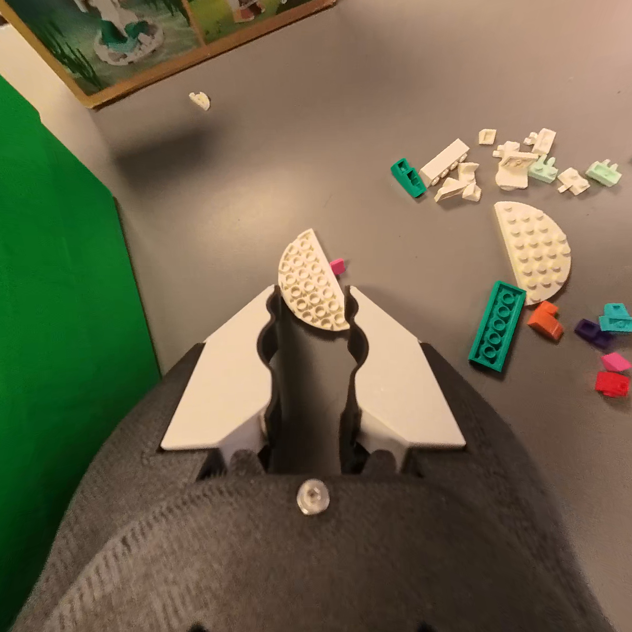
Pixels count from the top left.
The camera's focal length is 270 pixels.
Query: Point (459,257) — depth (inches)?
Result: The camera is 6.2 in from point (459,257).
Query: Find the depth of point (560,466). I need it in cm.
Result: Its depth is about 13.4 cm.
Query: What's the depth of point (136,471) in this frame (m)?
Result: Point (136,471) sits about 0.057 m away.
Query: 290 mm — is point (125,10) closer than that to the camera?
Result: yes
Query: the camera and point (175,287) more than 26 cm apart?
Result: no
